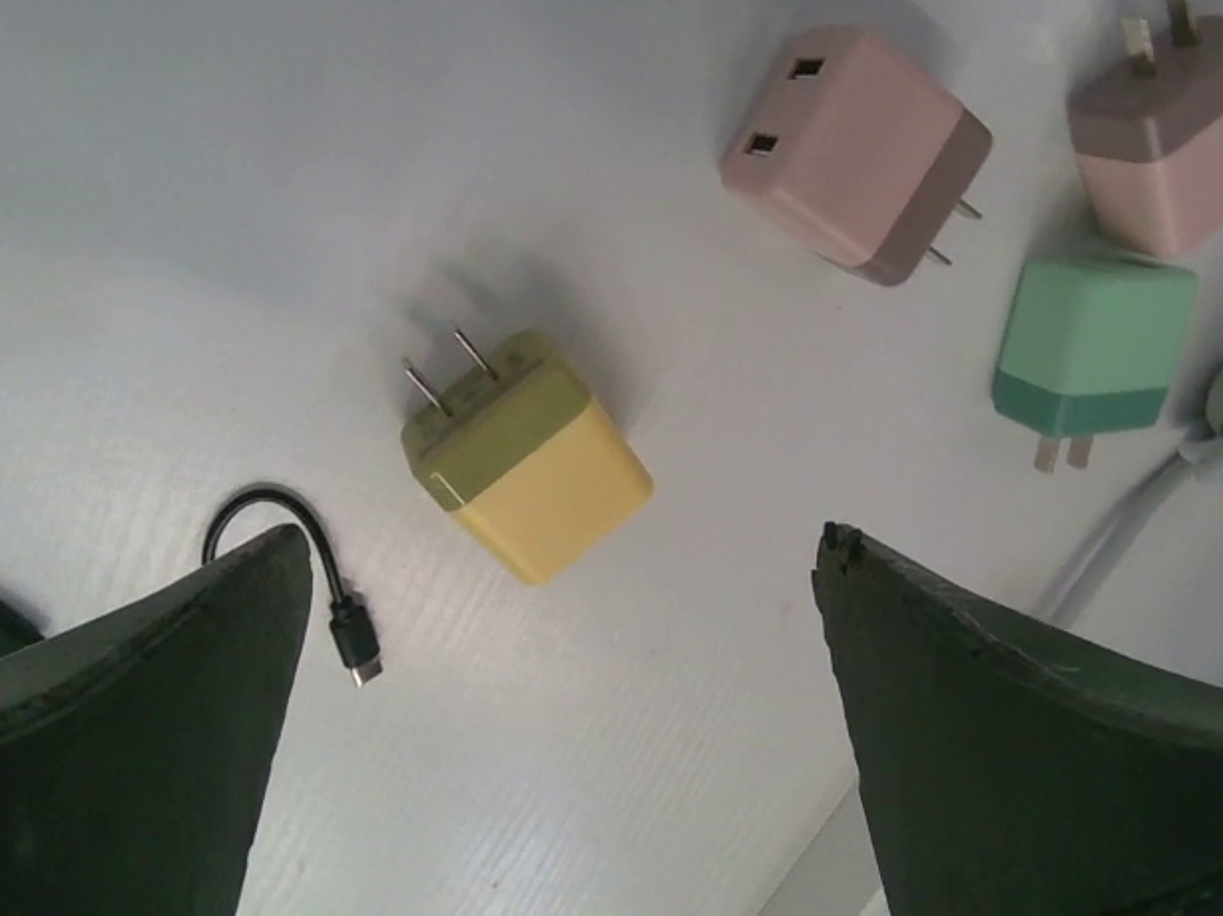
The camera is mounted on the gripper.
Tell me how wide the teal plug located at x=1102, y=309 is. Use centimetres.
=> approx. 4.5 cm
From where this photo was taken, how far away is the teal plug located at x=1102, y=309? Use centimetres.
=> approx. 21.9 cm
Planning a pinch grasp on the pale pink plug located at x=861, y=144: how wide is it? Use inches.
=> approx. 2.0 in
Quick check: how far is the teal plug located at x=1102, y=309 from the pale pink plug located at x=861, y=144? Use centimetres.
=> approx. 9.1 cm
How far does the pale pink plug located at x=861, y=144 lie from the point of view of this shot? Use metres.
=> approx. 0.179 m
